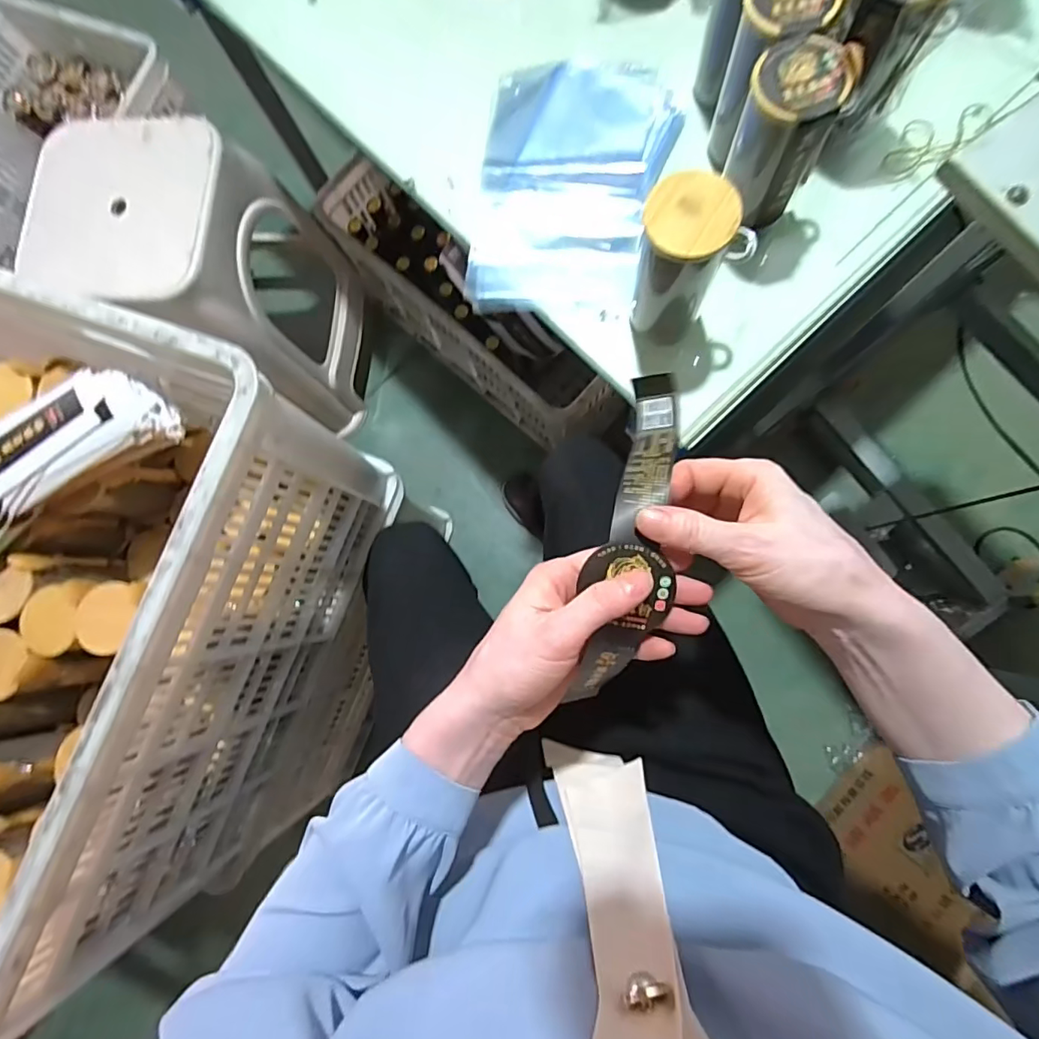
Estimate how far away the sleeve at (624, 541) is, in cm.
34.8
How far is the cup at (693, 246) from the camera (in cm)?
43.7
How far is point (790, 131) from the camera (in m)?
0.41
